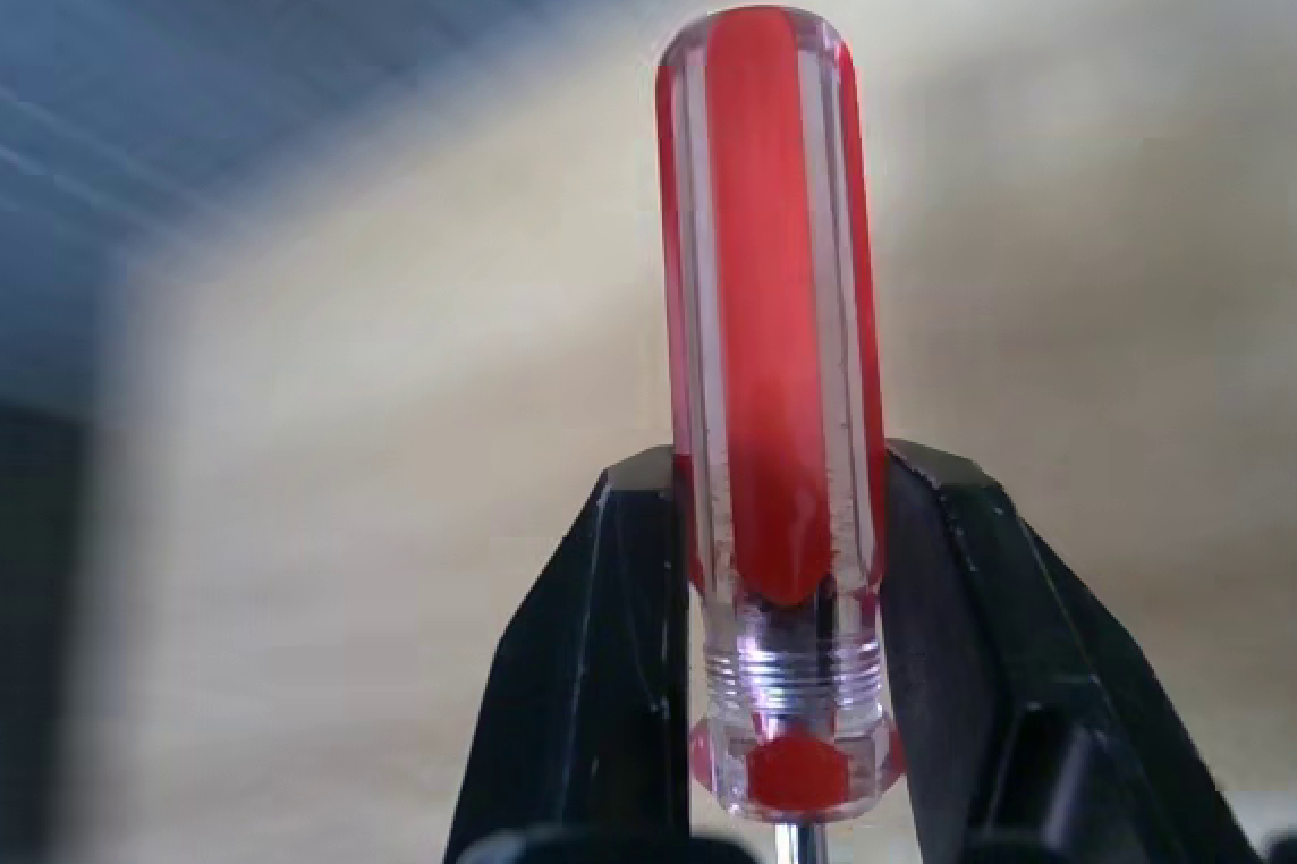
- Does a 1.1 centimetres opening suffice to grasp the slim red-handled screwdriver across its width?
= No.
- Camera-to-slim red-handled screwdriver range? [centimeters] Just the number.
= 9.1
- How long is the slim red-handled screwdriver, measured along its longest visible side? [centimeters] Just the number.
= 8.5
